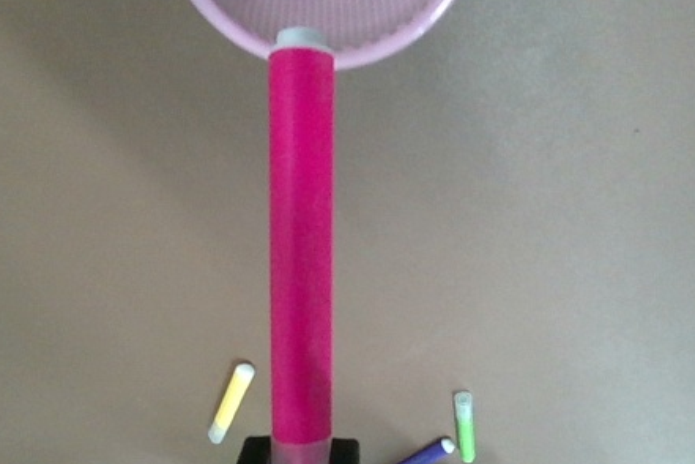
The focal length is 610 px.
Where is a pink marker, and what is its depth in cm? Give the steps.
Pixel: (300, 63)
Edge pixels: (271, 306), (331, 306)
Apparent size = 331 - 271 = 60 px
Actual size ≈ 1.4 cm
Distance from the camera = focal length * actual size / apparent size = 610 * 1.4 / 60 = 14.2 cm
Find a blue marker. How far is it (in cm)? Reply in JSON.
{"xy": [440, 449], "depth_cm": 62.2}
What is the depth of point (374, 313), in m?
0.460
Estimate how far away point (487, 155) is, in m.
0.350
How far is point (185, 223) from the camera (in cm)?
38.1
